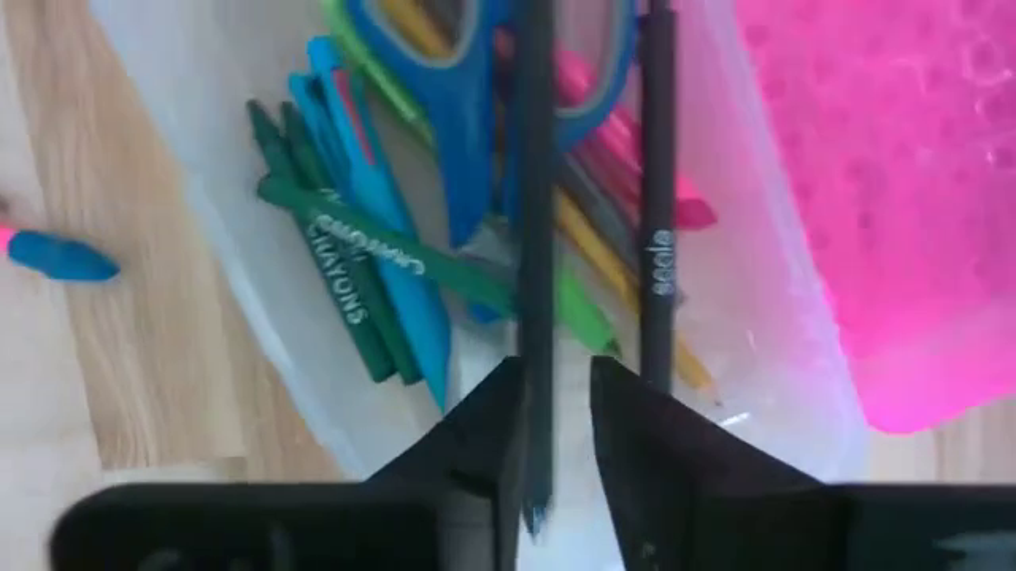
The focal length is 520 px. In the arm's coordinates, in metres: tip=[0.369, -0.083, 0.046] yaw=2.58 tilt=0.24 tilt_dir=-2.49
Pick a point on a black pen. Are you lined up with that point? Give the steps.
Black pen: pixel (538, 319)
Going straight down, the gripper lands at: (542, 346)
Gap right in the image ≈ -0.001 m
Gap up in the image ≈ 0.008 m
Image right, in the arm's axes = (cos(yaw), sin(yaw)) = (cos(2.58), sin(2.58)) = (-0.846, 0.533)
Image up, in the arm's axes = (-sin(yaw), cos(yaw)) = (-0.533, -0.846)
Move = gap right × image right + gap up × image up = -0.001 × (-0.846, 0.533) + 0.008 × (-0.533, -0.846) = (-0.003, -0.007) m
Goal = tip + move = (0.369, -0.083) + (-0.003, -0.007) = (0.366, -0.090) m
Distance to move = √((-0.003)² + (-0.007)²) = 0.008 m
Lined up (within 0.02 m)? 0.008 < 0.02, so yes
